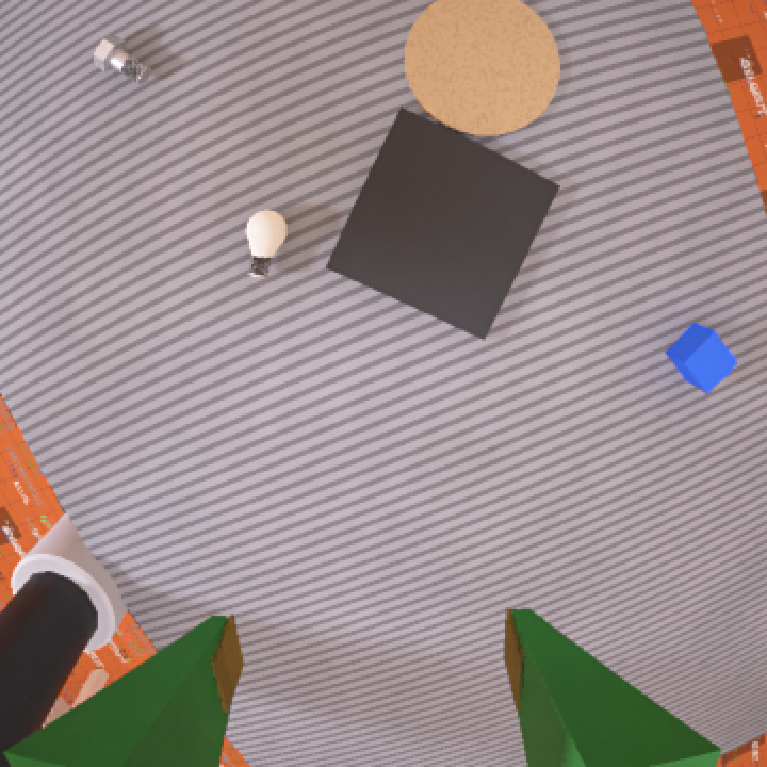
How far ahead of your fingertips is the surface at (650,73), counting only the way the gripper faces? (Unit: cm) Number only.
23.1
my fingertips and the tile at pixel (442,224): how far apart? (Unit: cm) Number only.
25.0
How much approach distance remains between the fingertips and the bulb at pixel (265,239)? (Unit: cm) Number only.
21.0
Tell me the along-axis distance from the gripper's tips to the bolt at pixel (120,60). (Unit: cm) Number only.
21.1
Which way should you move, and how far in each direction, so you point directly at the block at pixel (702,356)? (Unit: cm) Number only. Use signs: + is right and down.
[19.0, -3.0]
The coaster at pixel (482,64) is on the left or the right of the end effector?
right
